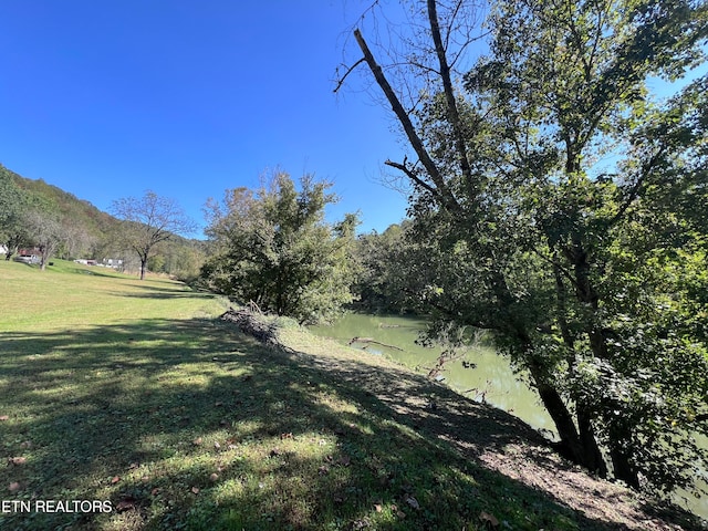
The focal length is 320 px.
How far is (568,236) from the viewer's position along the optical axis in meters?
4.18

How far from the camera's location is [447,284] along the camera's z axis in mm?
5648

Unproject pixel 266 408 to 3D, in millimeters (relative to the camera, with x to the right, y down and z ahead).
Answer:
(-1001, 1630, 3648)

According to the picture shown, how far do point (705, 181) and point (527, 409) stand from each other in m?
8.02

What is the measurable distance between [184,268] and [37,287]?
140ft

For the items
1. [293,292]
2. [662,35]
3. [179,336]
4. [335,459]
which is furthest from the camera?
[293,292]

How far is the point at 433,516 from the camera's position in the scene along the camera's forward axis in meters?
2.33

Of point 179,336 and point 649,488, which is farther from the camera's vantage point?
point 179,336

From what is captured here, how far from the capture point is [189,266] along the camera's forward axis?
47.0m

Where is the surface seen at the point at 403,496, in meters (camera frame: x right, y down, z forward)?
(0.38, 1.78, 2.47)

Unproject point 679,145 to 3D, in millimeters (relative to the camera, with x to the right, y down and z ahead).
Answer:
(4314, -1589, 4246)

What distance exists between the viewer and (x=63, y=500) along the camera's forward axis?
203cm

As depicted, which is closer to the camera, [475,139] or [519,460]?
[519,460]

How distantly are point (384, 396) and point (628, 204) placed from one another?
5.20m

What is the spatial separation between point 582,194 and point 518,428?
4.41 m

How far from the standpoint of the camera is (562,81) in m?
5.26

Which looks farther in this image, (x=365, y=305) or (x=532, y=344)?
(x=365, y=305)

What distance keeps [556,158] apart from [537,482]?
186 inches

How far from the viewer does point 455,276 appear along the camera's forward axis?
18.1ft

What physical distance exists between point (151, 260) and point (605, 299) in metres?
79.3

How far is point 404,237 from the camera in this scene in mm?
6996

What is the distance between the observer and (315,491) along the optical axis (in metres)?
2.34

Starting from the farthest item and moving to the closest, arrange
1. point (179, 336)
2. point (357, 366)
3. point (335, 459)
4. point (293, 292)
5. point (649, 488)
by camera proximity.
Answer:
point (293, 292) > point (357, 366) > point (179, 336) > point (649, 488) > point (335, 459)
